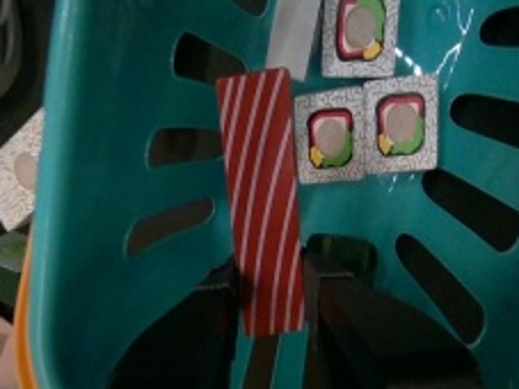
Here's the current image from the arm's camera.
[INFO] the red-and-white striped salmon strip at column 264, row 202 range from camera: 13cm
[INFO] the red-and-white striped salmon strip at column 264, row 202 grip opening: 2cm
